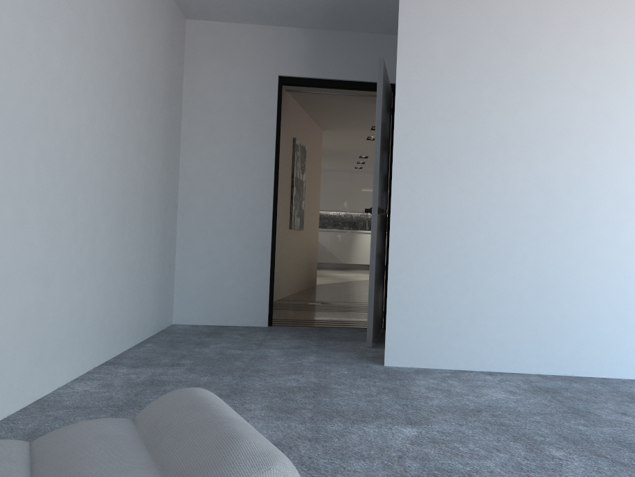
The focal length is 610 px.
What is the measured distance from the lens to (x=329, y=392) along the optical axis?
300cm

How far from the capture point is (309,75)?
5.14 meters

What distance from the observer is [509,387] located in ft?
10.3

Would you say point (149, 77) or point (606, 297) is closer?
point (606, 297)

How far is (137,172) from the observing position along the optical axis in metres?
4.04

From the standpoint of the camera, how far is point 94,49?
10.7 feet

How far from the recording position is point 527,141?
351 cm

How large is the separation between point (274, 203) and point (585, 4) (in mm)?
2808

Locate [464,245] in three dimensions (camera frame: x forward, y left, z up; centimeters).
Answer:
(357, -88, -4)

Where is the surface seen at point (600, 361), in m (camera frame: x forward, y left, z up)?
(3.43, -1.66, -0.73)

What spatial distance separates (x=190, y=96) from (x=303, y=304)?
108 inches

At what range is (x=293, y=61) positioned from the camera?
5.14 m

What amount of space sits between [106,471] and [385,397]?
2019 mm

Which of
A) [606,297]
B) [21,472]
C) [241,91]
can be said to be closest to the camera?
[21,472]

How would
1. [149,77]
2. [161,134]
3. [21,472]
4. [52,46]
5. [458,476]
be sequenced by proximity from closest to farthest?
[21,472] → [458,476] → [52,46] → [149,77] → [161,134]

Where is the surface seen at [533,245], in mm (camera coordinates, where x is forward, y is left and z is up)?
(3498, -1279, -39)

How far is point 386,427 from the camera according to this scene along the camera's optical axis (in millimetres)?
2439

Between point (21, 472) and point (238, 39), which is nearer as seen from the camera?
point (21, 472)

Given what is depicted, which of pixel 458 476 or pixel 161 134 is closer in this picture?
pixel 458 476

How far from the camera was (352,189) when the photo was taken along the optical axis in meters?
15.8

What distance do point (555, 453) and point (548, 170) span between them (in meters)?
1.87

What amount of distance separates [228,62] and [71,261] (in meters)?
2.63

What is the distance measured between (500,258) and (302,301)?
4025 millimetres
